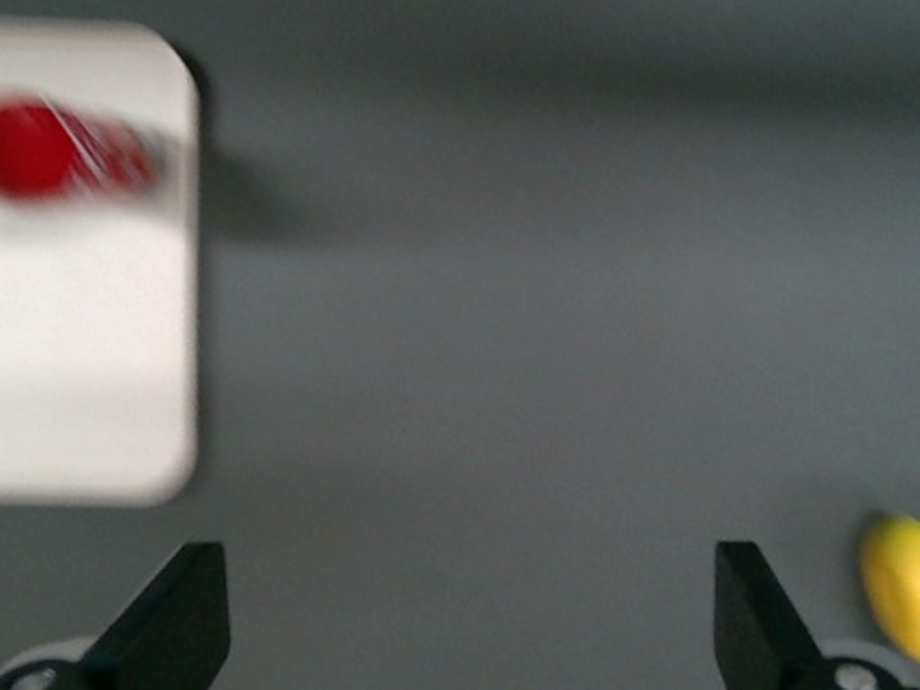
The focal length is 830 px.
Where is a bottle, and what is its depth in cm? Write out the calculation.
Location: (18, 145)
Edge pixels: (7, 95), (7, 196)
Size in the image = 196 - 95 = 101 px
True size ≈ 4.1 cm
Distance from the camera = focal length · true size / size in the image = 830 · 4.1 / 101 = 33.7 cm
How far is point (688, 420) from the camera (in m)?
0.504
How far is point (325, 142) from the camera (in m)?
0.479
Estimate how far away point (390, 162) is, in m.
0.482
